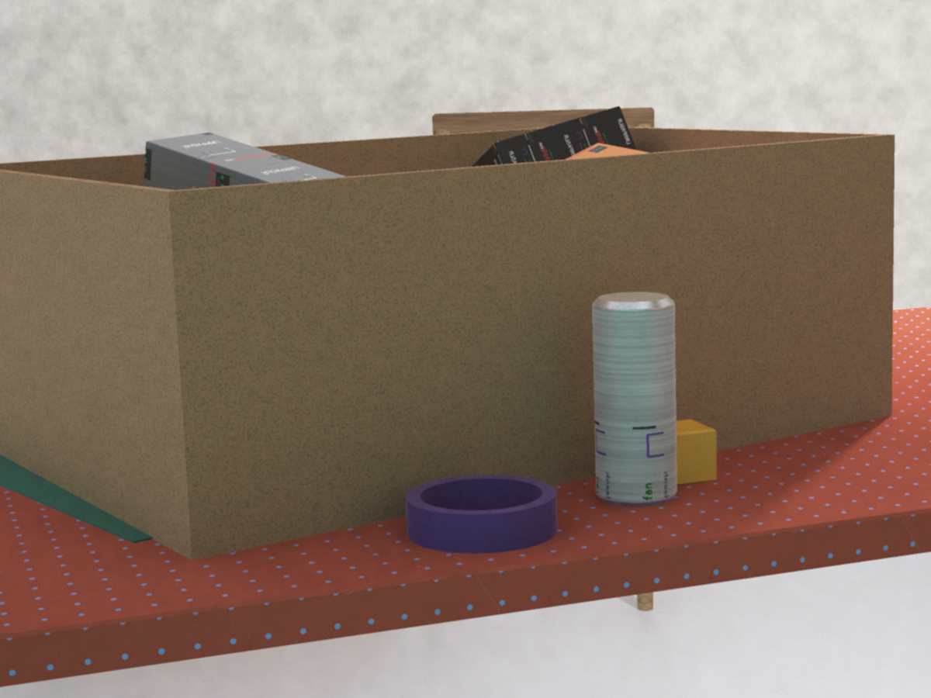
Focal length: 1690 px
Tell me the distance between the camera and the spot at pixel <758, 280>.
About 123.5 centimeters.
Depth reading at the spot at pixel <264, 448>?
About 102.6 centimeters.
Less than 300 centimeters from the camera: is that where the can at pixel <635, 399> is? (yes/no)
Yes.
